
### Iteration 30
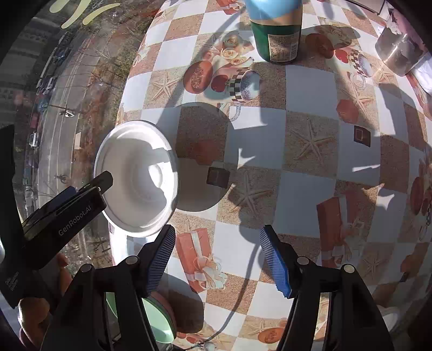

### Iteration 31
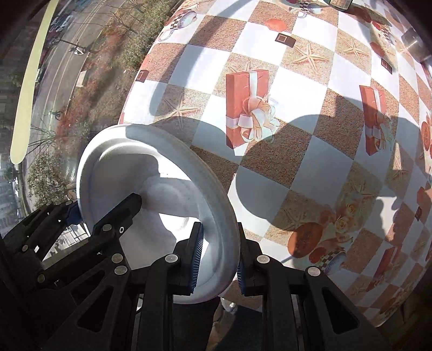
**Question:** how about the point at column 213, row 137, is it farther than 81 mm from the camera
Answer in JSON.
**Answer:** {"estimate": true}

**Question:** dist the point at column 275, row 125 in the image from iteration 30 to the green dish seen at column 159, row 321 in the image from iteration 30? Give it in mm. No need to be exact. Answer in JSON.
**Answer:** {"estimate_mm": 315}

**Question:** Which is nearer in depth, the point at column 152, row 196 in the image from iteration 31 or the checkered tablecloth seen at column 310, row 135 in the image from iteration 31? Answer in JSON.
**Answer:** {"estimate": "checkered tablecloth seen at column 310, row 135 in the image from iteration 31"}

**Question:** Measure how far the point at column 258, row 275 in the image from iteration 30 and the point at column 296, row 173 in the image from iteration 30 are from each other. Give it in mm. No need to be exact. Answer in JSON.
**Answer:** {"estimate_mm": 124}

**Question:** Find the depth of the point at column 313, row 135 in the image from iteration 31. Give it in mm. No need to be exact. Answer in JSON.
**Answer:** {"estimate_mm": 126}

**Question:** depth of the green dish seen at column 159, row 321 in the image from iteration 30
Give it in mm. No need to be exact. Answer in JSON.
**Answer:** {"estimate_mm": 181}

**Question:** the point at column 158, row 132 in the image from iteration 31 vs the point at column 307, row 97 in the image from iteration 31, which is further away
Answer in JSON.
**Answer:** {"estimate": "point at column 307, row 97 in the image from iteration 31"}

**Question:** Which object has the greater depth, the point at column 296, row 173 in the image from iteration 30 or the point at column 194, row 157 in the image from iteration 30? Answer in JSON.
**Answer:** {"estimate": "point at column 194, row 157 in the image from iteration 30"}

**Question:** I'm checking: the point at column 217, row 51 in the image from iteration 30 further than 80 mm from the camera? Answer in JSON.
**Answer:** {"estimate": true}

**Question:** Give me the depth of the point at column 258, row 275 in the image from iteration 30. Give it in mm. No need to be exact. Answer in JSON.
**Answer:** {"estimate_mm": 171}

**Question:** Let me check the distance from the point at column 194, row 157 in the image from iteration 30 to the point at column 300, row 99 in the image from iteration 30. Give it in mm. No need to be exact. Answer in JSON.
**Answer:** {"estimate_mm": 139}

